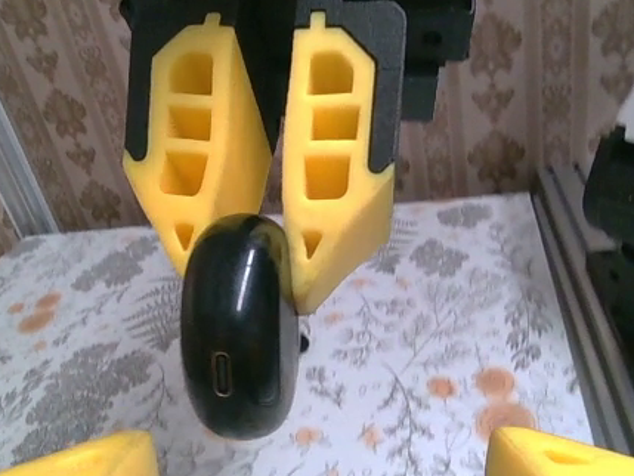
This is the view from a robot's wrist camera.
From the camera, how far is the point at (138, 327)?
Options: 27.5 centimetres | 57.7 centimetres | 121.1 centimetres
57.7 centimetres
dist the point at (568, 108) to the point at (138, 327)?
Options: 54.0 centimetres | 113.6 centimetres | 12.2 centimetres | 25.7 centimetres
54.0 centimetres
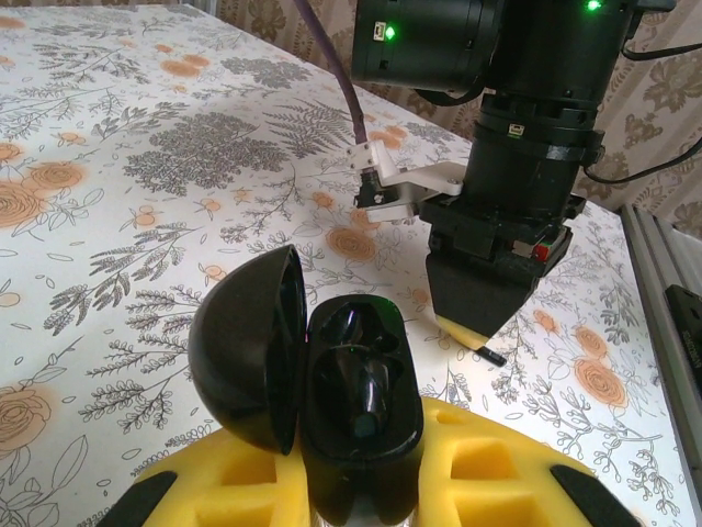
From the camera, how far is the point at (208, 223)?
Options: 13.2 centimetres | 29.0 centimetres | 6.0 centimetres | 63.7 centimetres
29.0 centimetres
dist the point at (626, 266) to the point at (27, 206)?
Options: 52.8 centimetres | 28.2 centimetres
52.8 centimetres
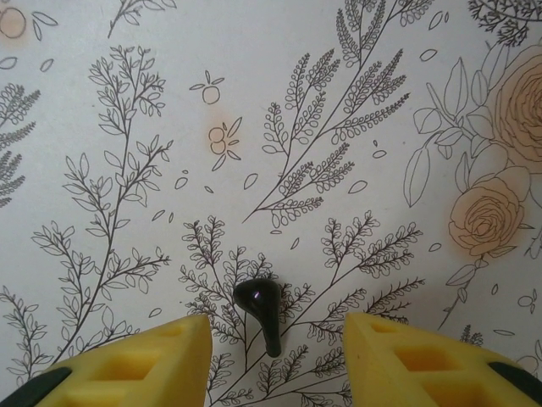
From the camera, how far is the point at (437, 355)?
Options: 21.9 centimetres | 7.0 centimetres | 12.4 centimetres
7.0 centimetres
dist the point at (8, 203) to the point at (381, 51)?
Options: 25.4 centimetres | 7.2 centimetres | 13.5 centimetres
13.5 centimetres
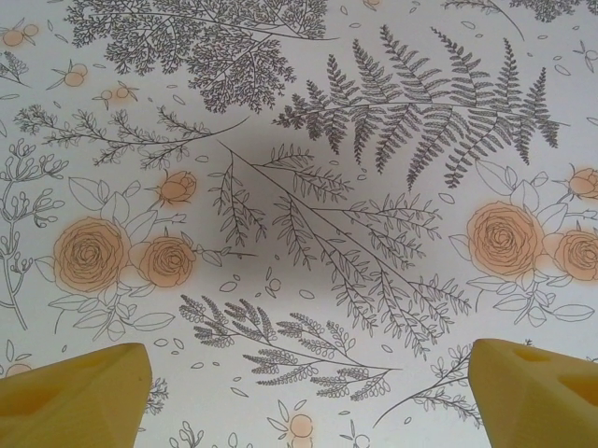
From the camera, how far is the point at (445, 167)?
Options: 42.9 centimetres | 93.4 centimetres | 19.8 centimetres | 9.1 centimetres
19.8 centimetres
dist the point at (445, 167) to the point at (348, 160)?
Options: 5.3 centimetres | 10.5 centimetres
5.3 centimetres
